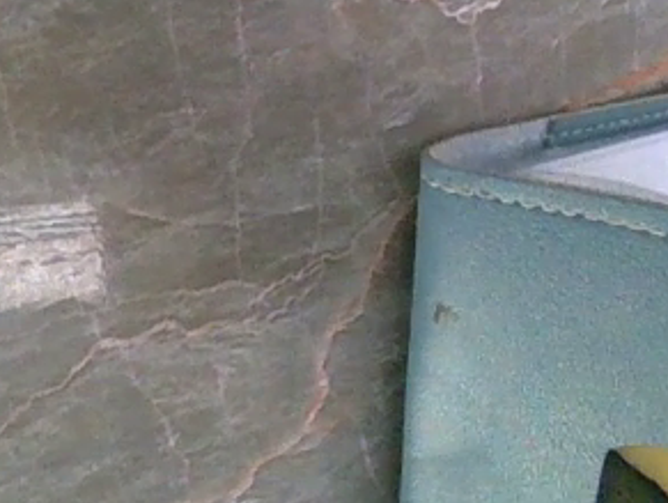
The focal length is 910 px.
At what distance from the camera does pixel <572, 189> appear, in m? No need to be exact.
The depth is 0.14 m.
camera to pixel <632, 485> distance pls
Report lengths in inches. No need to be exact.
Roughly 3 in.
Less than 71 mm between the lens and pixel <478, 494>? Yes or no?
no
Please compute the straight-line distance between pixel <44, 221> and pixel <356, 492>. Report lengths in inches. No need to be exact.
~3 in
